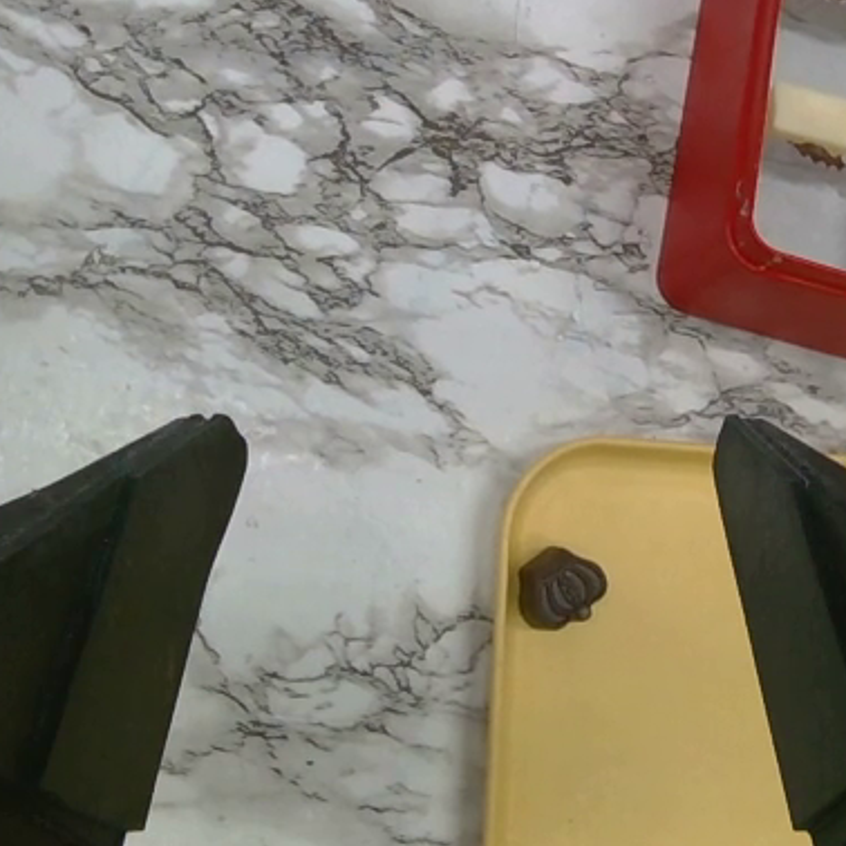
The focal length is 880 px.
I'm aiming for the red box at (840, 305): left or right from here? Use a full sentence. To grasp the red box at (840, 305), the jaws have to slide right.
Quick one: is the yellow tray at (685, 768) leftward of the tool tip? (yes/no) no
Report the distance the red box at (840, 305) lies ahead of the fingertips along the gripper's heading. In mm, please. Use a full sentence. Depth-wise, along the approach, the red box at (840, 305) lies in front of the fingers by 105mm.
